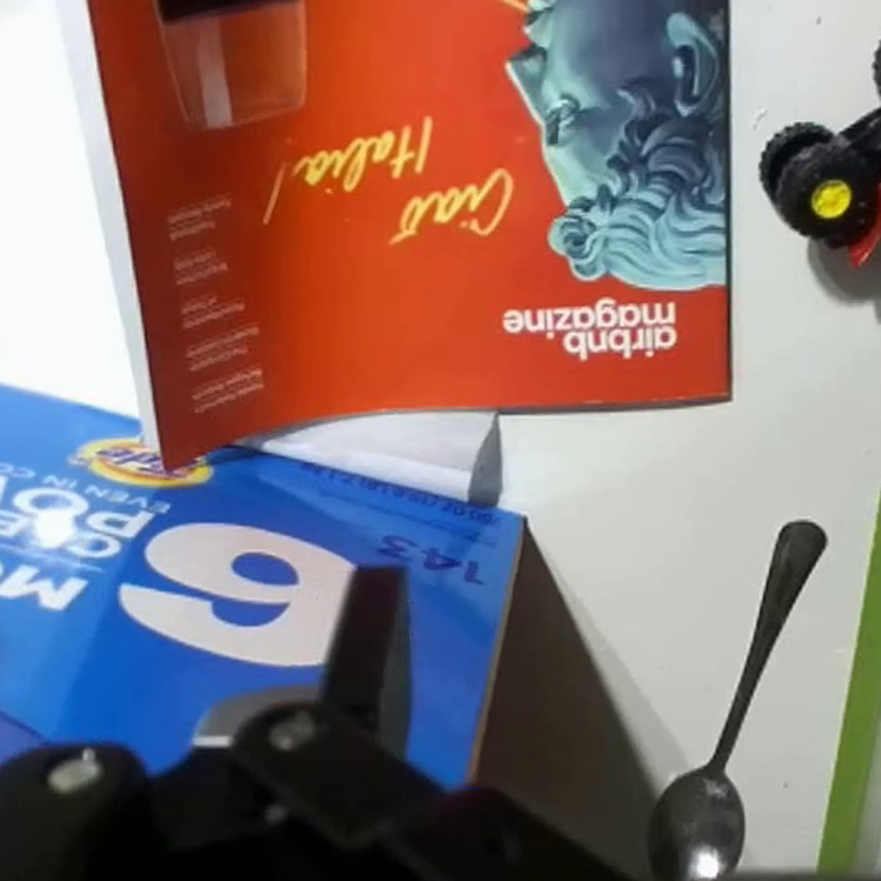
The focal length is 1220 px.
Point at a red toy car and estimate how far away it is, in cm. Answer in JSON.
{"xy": [841, 175], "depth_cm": 39.6}
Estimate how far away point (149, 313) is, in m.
0.42
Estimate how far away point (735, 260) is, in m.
0.46
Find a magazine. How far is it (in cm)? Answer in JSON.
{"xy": [397, 59], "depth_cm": 43.7}
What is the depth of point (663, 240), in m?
0.45
